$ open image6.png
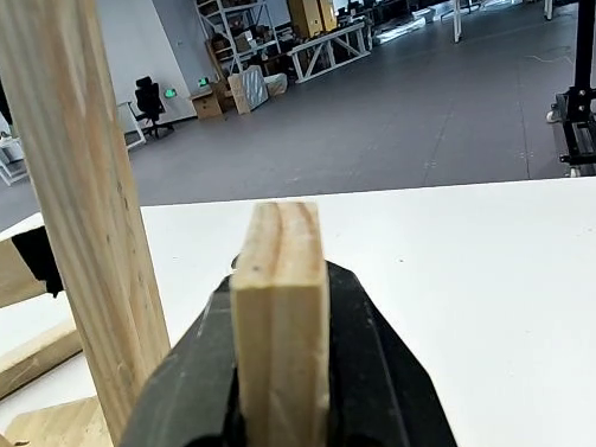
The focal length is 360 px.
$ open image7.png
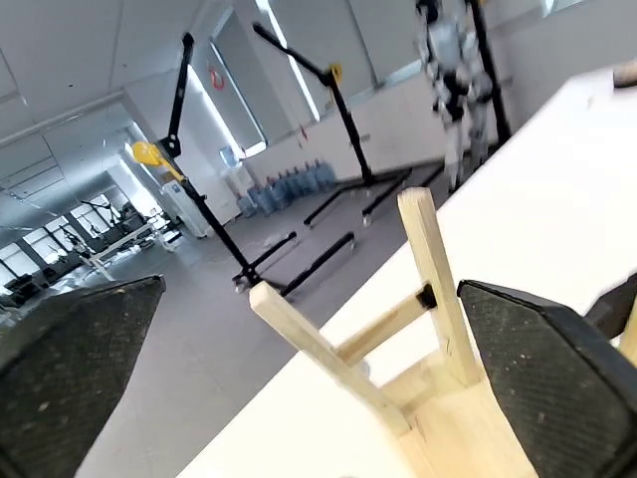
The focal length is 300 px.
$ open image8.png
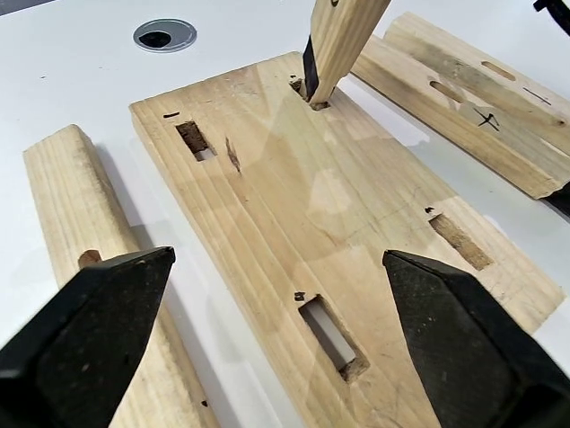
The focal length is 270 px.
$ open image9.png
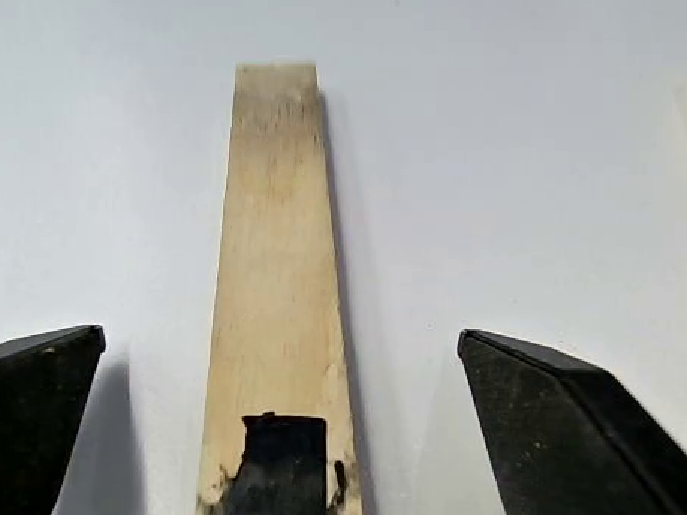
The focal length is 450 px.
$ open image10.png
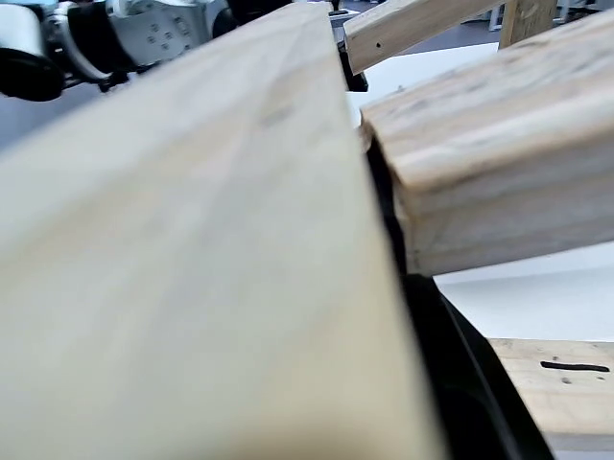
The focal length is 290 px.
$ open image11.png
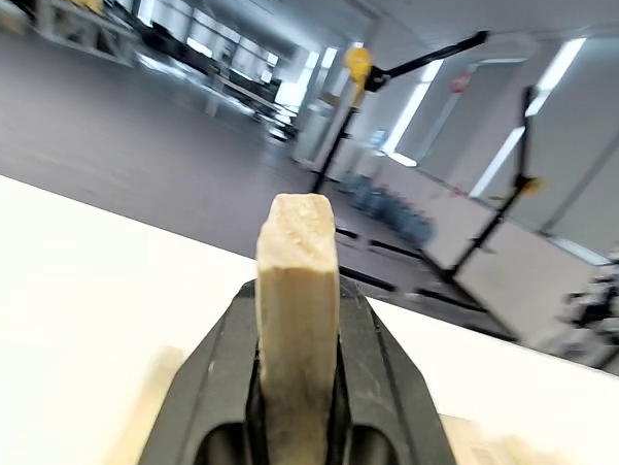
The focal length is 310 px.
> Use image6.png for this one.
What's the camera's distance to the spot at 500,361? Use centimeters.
18.8 cm.
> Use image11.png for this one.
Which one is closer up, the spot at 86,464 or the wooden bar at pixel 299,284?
The wooden bar at pixel 299,284.
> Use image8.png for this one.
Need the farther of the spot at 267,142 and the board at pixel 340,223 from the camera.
The spot at 267,142.
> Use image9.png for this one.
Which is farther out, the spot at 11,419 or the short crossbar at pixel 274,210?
The short crossbar at pixel 274,210.
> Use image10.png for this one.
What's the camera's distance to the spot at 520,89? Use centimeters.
6.5 cm.
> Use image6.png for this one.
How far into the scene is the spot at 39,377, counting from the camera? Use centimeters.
27.8 cm.
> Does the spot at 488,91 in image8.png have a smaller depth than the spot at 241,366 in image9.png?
Nope.
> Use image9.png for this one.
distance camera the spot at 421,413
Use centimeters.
9.9 cm.
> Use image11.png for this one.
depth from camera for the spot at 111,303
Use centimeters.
28.6 cm.
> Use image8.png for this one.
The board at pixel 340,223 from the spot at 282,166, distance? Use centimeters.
5.2 cm.
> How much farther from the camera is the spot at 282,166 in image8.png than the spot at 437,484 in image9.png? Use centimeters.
8.3 cm.
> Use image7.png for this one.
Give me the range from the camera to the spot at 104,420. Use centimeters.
6.9 cm.
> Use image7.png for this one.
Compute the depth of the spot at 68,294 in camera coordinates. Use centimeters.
6.8 cm.
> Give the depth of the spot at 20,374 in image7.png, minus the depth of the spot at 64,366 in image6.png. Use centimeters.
-23.5 cm.
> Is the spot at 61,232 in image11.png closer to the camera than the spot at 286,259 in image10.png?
Nope.
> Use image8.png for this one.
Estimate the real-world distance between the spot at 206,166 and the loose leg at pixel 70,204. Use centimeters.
7.6 cm.
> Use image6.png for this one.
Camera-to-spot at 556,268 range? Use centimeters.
23.4 cm.
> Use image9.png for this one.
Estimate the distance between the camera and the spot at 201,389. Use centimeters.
9.8 cm.
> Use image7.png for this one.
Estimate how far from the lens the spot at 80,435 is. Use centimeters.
6.0 cm.
